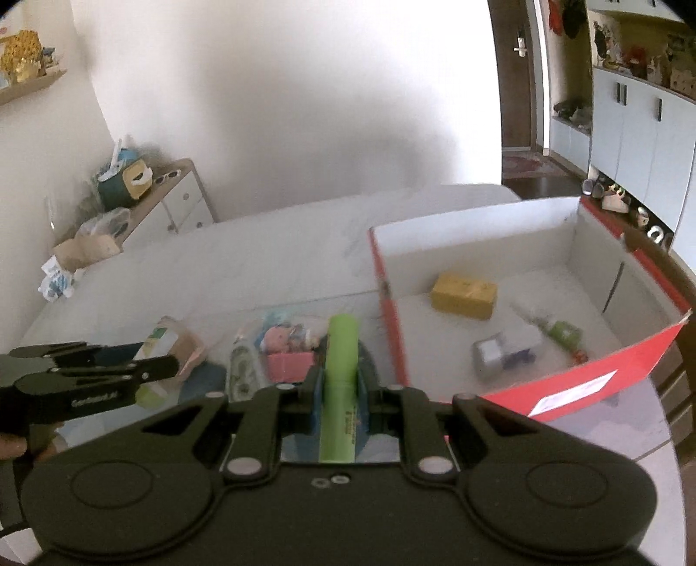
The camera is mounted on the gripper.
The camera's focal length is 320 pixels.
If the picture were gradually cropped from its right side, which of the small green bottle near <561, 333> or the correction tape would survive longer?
the correction tape

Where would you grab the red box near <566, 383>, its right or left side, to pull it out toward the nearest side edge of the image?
right

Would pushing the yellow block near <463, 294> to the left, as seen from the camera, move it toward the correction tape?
yes

